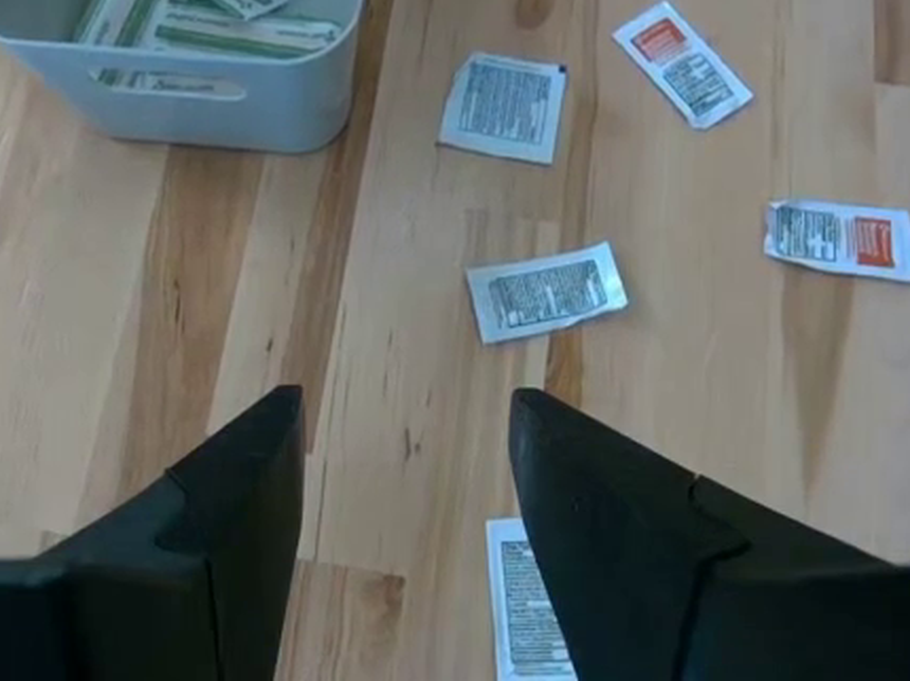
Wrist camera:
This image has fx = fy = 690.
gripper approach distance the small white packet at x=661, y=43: 0.239 m.
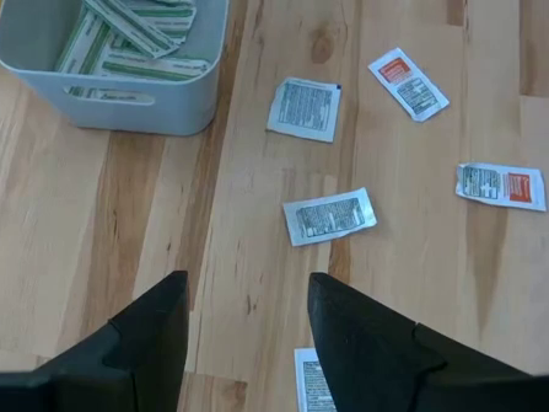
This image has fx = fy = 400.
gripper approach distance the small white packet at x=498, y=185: 0.184 m.
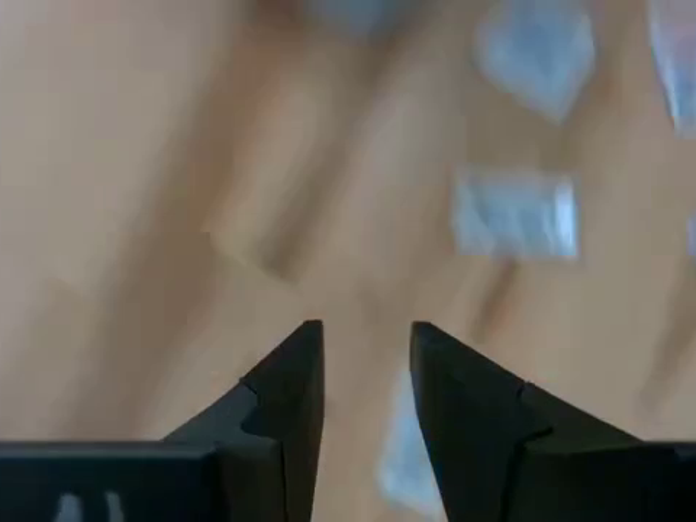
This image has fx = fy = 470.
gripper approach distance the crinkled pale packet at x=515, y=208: 0.135 m.
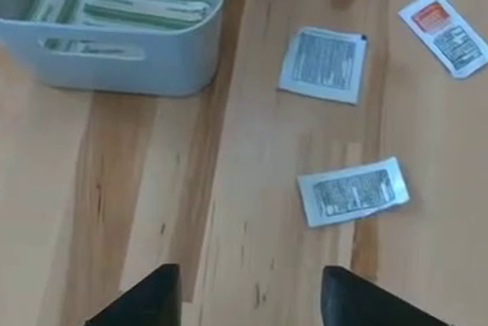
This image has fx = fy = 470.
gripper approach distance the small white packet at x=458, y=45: 0.225 m.
